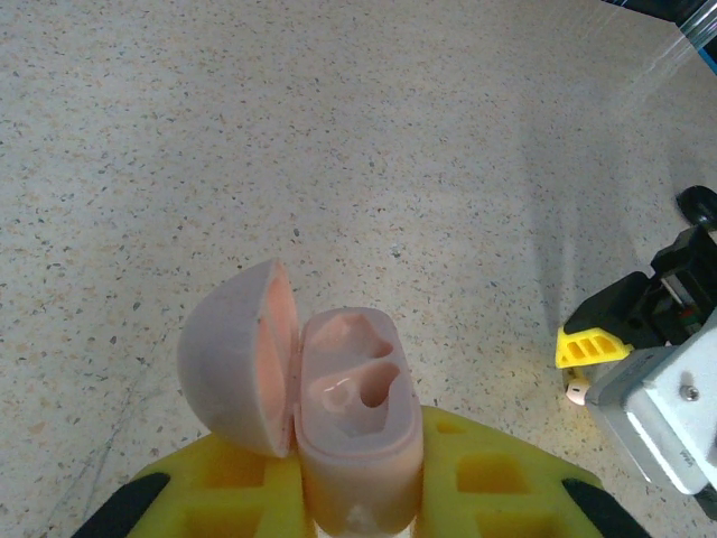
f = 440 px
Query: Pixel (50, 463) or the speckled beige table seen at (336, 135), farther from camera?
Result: speckled beige table seen at (336, 135)
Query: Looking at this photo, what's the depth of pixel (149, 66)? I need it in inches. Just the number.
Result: 11.1
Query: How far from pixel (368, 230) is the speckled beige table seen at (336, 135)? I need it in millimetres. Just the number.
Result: 81
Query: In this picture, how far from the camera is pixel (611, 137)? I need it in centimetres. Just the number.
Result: 45.3
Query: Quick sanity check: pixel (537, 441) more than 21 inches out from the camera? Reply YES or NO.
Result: NO
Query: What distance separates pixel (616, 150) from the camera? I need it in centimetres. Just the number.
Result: 44.2
